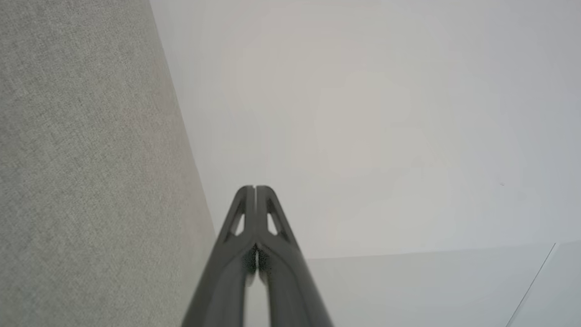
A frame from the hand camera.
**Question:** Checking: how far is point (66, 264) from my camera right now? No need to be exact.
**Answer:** Looks like 17cm.

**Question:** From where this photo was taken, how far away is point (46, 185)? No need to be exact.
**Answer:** 16cm from the camera.

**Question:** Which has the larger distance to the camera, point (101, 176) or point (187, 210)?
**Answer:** Point (187, 210) is further.

